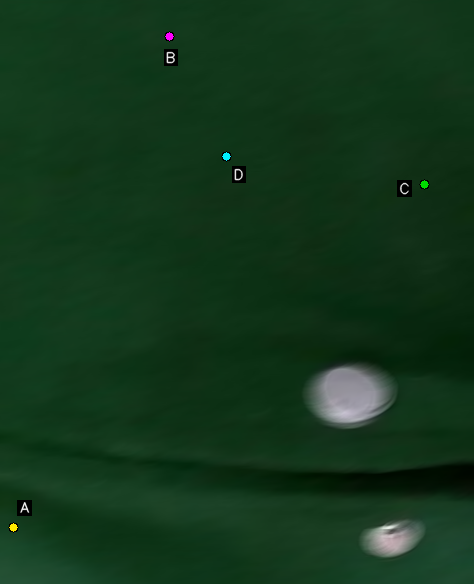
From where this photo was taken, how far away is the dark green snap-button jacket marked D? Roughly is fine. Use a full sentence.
The picture puts the dark green snap-button jacket marked D at a depth of 111 millimetres.
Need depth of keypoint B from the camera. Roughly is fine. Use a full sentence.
Along the camera's viewing axis, keypoint B is 116 millimetres out.
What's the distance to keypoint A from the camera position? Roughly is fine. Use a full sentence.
In this image, the depth of keypoint A is roughly 111 millimetres.
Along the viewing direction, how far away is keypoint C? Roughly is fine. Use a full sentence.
In this image, the depth of keypoint C is roughly 109 millimetres.
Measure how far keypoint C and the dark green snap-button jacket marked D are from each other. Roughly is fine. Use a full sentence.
As the crow flies, keypoint C to the dark green snap-button jacket marked D is 44 millimetres.
